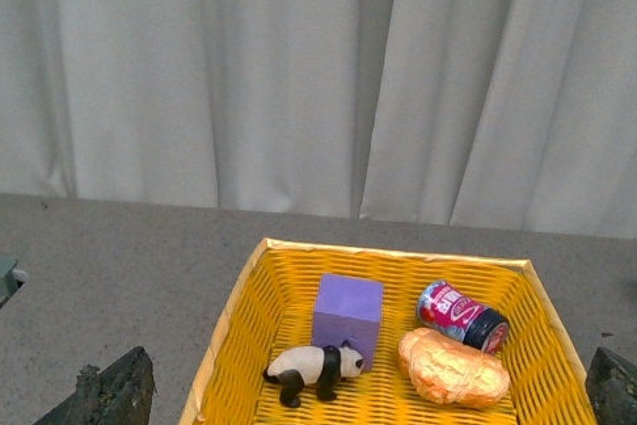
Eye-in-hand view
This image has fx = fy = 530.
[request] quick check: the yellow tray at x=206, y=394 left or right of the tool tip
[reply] left
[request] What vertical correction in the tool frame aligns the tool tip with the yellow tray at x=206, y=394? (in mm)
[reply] down: 196 mm
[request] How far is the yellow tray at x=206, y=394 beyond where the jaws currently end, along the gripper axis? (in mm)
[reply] about 199 mm
